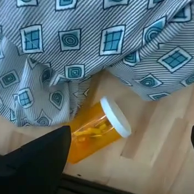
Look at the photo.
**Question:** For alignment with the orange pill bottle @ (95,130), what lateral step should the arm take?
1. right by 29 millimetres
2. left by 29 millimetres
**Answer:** 2

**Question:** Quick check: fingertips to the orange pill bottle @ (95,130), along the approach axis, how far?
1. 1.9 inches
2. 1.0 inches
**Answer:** 1

